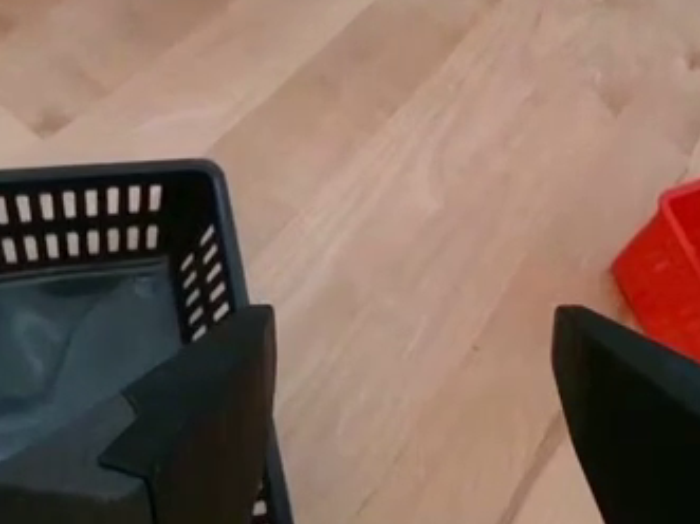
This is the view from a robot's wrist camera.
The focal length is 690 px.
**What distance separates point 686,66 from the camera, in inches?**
That's 16.1 in.

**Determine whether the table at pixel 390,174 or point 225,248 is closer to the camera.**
Point 225,248 is in front.

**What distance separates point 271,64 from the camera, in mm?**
Its depth is about 315 mm.

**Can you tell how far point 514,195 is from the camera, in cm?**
The camera is 33.1 cm from point 514,195.

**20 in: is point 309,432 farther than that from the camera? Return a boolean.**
false

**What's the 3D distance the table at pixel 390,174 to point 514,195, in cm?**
roughly 6.5 cm

